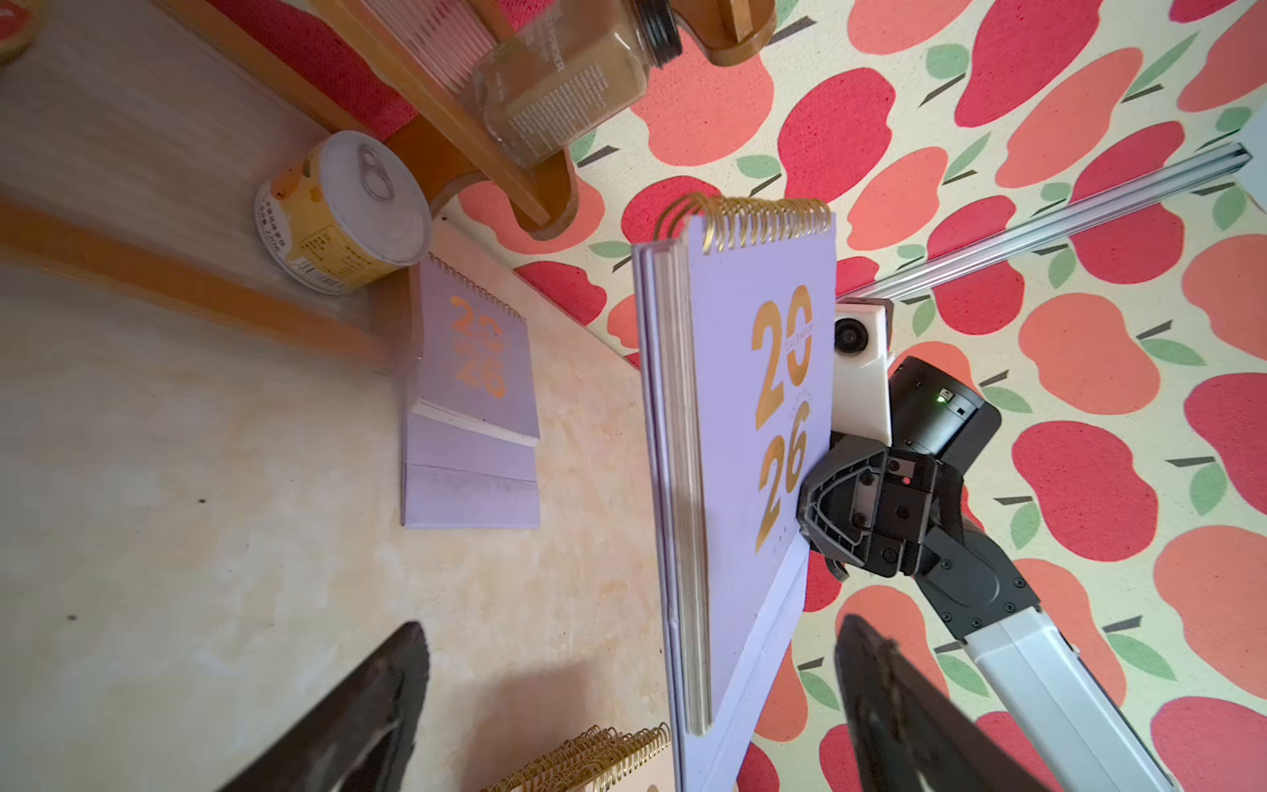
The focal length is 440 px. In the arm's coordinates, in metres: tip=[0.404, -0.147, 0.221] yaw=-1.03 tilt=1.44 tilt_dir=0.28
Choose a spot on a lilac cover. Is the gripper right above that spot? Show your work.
Lilac cover: at (746, 276)
Spot straight below the gripper: (128, 741)
Error right in the image ≈ -0.022 m (measured in the arm's xy plane; from this camera angle, the point appears right of the landing spot)
Error up in the image ≈ 0.068 m
Image right, in the arm's axes = (cos(yaw), sin(yaw)) = (cos(-1.03), sin(-1.03)) = (0.515, -0.857)
Image up, in the arm's axes = (-sin(yaw), cos(yaw)) = (0.857, 0.515)
Move = error right * image right + error up * image up = -0.022 * (0.515, -0.857) + 0.068 * (0.857, 0.515) = (0.047, 0.054) m
Target = tip + move = (0.404, -0.147) + (0.047, 0.054) = (0.451, -0.093) m
Length of the move = sqrt(0.047^2 + 0.054^2) = 0.072 m
Lined up (within 0.02 m)? 0.072 >= 0.02, so no
